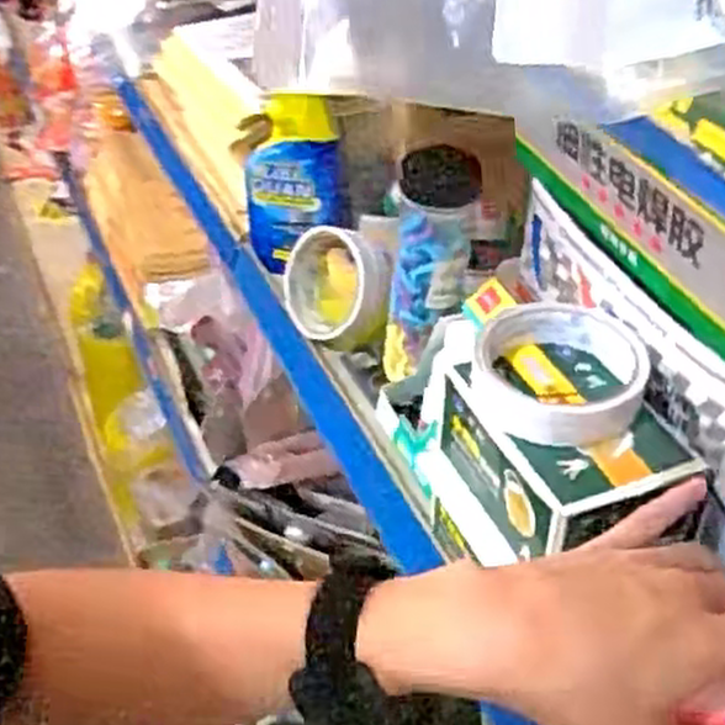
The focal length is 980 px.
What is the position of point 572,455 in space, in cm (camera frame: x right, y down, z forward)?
(10.4, 4.6, 48.8)

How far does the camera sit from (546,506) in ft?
1.531

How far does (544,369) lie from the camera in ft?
1.720

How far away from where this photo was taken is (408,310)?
26.23 inches

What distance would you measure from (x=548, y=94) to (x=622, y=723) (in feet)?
0.766

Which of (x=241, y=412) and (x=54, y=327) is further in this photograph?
(x=54, y=327)

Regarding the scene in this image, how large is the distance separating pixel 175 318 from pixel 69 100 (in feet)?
2.455

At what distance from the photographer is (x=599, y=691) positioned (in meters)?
0.367

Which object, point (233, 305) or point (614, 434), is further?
point (233, 305)

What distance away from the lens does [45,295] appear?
229.7 cm

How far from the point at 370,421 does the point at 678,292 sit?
0.288 metres

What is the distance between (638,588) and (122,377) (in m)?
1.758

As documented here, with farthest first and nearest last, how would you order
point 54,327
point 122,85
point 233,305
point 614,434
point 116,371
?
point 54,327 → point 116,371 → point 233,305 → point 122,85 → point 614,434

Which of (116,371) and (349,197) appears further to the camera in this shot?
(116,371)

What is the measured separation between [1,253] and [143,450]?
1.087m

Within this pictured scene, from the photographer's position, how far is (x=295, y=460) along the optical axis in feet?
2.769

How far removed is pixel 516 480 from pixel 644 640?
131 mm

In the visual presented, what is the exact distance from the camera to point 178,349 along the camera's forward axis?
43.47 inches

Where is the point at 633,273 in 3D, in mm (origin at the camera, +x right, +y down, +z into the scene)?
(141, -47, 510)

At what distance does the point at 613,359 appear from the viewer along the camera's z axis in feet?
1.797

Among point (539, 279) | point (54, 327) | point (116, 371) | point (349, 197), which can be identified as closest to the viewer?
point (539, 279)

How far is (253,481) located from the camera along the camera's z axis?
86.0 centimetres

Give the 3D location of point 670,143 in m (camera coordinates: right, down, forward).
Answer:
(0.090, -0.064, 0.285)
